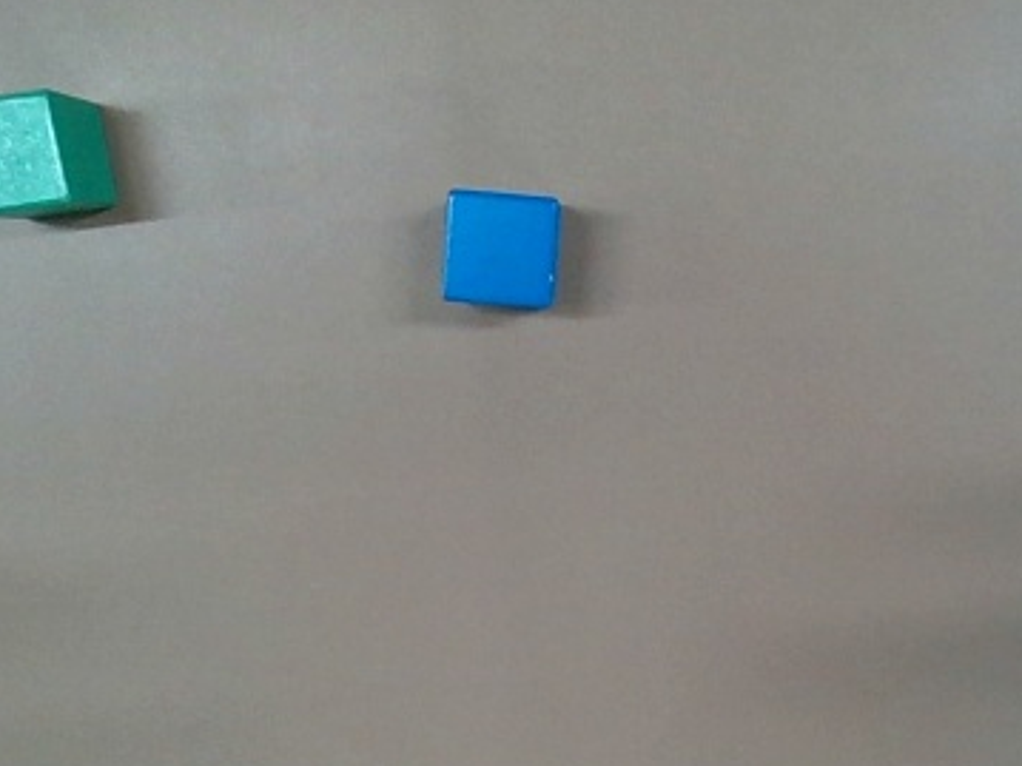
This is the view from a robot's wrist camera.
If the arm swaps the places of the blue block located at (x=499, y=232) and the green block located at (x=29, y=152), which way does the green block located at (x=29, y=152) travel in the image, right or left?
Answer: right
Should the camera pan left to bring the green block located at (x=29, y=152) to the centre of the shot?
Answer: yes
